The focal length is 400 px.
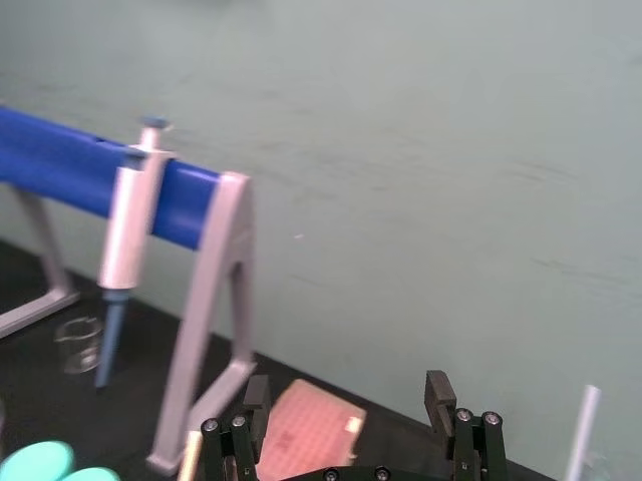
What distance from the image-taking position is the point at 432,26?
1.905ft

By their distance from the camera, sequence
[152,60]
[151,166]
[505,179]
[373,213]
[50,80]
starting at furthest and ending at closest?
1. [50,80]
2. [152,60]
3. [373,213]
4. [505,179]
5. [151,166]

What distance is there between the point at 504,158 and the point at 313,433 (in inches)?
19.08

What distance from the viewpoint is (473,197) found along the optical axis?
0.64m

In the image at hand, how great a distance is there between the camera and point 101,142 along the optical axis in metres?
0.35

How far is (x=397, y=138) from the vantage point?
65.0cm

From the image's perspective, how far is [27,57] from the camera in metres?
0.86

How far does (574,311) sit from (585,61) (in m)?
0.38

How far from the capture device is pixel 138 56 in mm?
765

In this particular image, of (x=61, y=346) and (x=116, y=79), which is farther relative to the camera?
(x=116, y=79)

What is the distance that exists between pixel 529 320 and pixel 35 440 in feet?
2.28

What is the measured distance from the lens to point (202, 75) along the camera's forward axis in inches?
28.85

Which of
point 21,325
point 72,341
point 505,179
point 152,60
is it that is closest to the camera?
point 72,341

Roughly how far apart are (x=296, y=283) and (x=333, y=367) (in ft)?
0.67

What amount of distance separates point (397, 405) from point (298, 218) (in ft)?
1.45

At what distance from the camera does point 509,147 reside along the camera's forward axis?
23.59 inches

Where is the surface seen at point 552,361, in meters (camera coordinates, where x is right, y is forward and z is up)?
(0.397, 0.684, -0.200)

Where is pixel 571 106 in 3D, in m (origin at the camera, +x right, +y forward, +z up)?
(0.350, 0.556, 0.200)

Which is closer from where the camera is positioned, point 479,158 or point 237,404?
point 237,404

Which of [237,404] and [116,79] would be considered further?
[116,79]

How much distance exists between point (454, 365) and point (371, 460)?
1.263 feet

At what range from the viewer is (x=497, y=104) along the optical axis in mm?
586

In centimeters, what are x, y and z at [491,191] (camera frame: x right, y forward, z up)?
(26.5, 62.8, 8.8)
